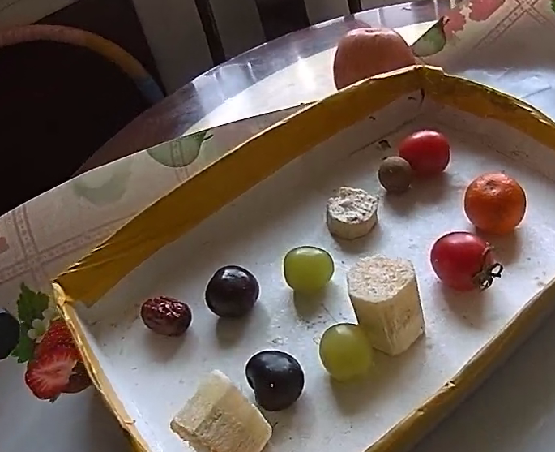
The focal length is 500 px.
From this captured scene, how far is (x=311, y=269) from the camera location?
0.257 m

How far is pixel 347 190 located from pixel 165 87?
1.148 metres

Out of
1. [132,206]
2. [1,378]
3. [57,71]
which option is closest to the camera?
[1,378]

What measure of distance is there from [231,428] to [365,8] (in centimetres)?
130.7

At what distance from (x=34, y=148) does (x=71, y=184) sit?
1139mm

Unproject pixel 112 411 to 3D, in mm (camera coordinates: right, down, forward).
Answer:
(-67, 71, 181)

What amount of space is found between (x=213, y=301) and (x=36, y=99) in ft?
4.000

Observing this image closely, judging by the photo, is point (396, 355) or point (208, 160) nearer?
point (396, 355)

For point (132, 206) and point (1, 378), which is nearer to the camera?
point (1, 378)

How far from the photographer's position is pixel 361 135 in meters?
0.351

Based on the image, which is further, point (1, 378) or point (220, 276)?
point (1, 378)

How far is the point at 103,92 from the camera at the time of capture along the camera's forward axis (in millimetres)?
1259

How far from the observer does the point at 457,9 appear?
16.47 inches

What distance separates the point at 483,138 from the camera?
1.084ft

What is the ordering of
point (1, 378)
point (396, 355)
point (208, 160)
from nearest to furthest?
point (396, 355) → point (1, 378) → point (208, 160)

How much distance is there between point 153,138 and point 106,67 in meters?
0.821

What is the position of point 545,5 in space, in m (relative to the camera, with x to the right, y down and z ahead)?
(0.250, -0.231, 0.404)

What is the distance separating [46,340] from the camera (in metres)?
0.298

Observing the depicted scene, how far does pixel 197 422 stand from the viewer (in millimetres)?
177

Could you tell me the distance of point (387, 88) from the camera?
345 mm

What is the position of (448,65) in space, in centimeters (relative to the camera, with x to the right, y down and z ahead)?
(15.3, -15.5, 42.9)

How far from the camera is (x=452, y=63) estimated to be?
1.402 ft

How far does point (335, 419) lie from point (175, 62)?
1228mm
